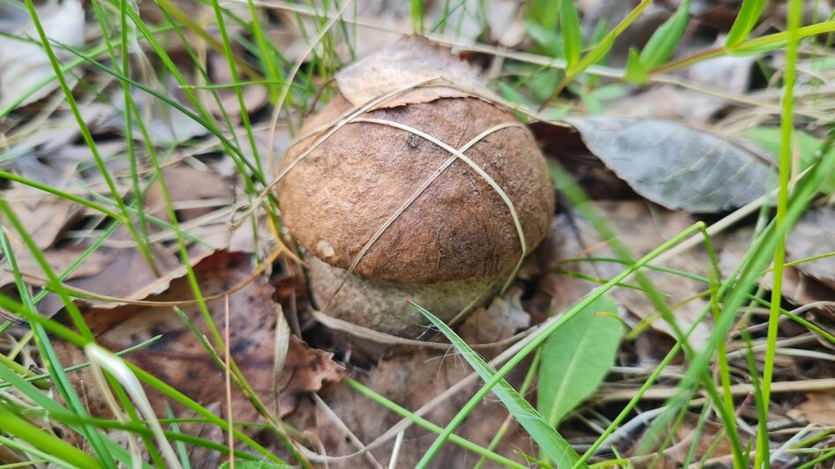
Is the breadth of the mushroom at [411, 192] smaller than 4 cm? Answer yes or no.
no

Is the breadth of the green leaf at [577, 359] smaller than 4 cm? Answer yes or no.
yes

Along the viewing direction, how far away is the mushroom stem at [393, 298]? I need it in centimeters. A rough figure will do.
13 cm

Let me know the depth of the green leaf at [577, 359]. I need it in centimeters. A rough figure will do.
13 cm

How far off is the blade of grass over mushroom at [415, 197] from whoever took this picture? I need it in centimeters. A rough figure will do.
12 cm

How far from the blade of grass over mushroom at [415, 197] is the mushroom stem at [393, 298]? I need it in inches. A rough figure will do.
1 in

